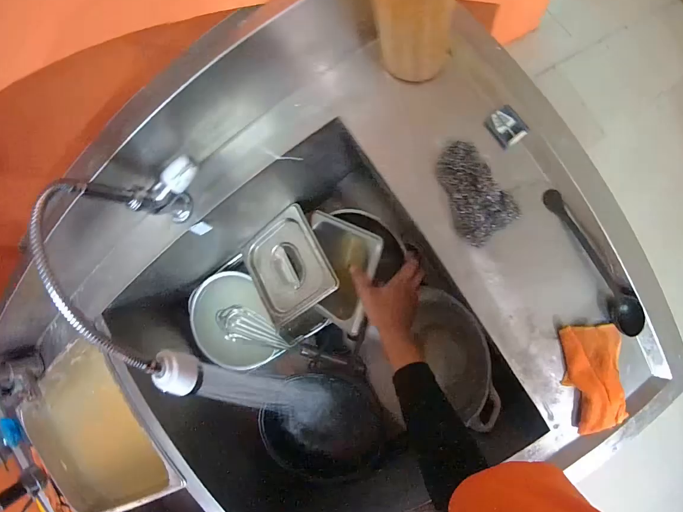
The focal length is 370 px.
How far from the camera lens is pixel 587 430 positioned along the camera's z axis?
0.356 meters

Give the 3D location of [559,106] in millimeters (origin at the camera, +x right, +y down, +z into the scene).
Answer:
(596, -414, 821)

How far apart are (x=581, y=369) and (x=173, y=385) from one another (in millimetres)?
474

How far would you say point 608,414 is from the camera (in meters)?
0.338

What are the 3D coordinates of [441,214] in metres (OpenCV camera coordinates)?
(0.117, -0.049, 0.416)

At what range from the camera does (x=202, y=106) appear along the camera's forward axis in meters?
0.438

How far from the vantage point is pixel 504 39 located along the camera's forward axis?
708 millimetres

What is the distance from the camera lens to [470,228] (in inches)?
15.35

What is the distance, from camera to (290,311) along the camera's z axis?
2.131 feet

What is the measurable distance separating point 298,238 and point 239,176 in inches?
8.14

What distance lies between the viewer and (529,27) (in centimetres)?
66.3

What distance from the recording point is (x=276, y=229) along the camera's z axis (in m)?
0.676

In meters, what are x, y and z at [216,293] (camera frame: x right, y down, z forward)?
(-0.250, 0.075, 0.700)

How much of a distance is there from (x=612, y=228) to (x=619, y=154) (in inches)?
28.65

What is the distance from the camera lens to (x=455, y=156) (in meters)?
0.407

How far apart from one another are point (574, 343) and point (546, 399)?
82 millimetres

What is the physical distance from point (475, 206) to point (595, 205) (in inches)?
6.41
